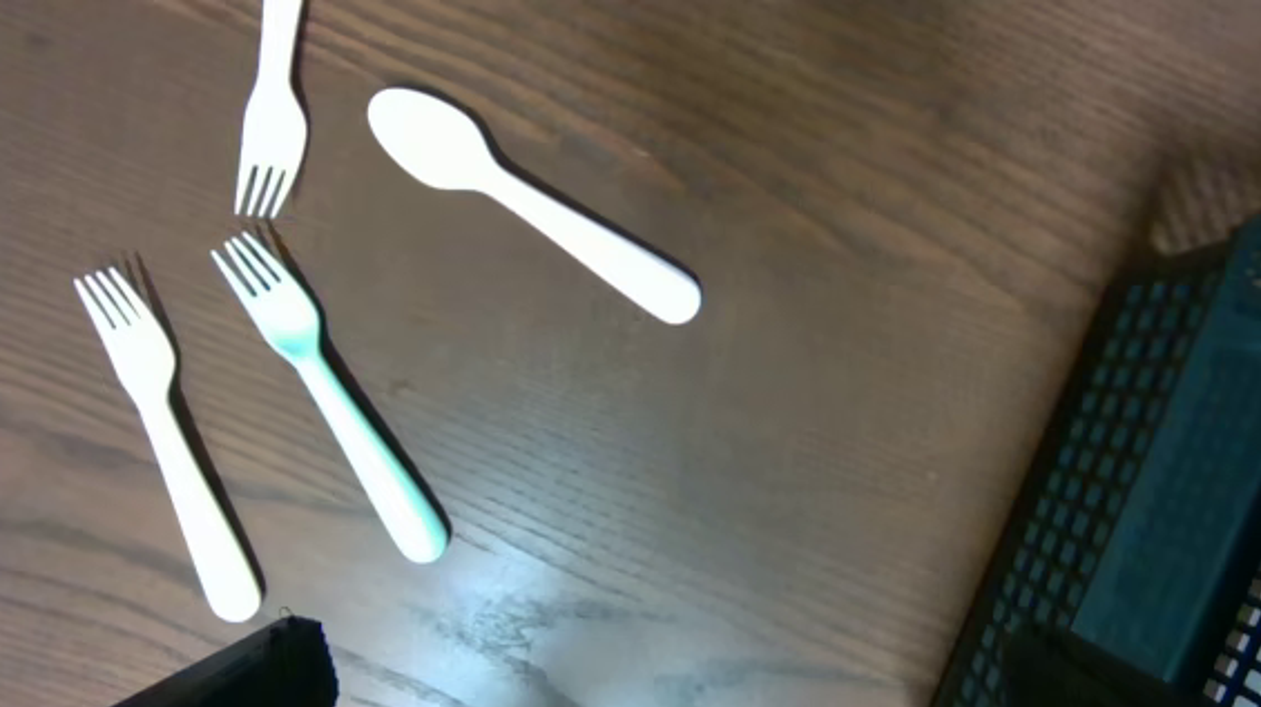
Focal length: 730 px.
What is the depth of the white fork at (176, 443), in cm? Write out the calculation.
True size ≈ 16.5 cm
Edge pixels: (104, 272), (250, 617)
Size in pixels = √((250 - 104)² + (617 - 272)²) = 375 px
Distance from the camera = focal length × true size / size in pixels = 730 × 16.5 / 375 = 32.1 cm
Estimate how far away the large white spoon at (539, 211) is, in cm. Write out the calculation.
True size ≈ 16.4 cm
Edge pixels: (373, 101), (693, 313)
Size in pixels = √((693 - 373)² + (313 - 101)²) = 384 px
Distance from the camera = focal length × true size / size in pixels = 730 × 16.4 / 384 = 31.2 cm
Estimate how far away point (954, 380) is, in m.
0.33
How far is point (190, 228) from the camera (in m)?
0.31
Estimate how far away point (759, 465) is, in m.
0.33
